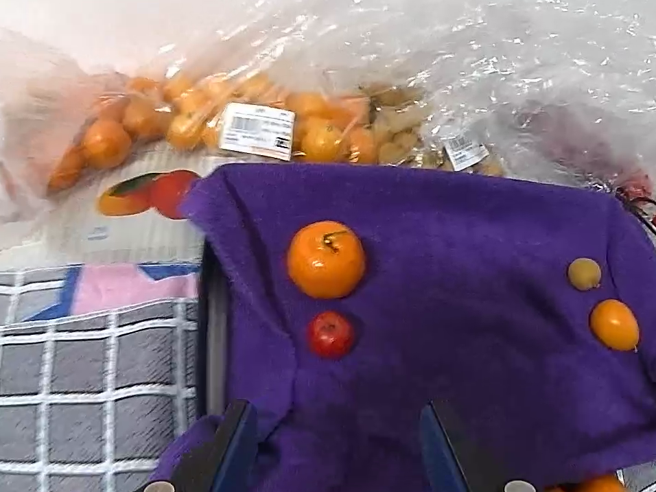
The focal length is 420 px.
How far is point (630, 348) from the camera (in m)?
0.244
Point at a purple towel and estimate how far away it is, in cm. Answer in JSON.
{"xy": [466, 308], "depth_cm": 25.4}
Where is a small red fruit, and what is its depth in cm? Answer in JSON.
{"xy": [329, 333], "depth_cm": 21.5}
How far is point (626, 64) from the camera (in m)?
0.208
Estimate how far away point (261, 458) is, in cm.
18.7
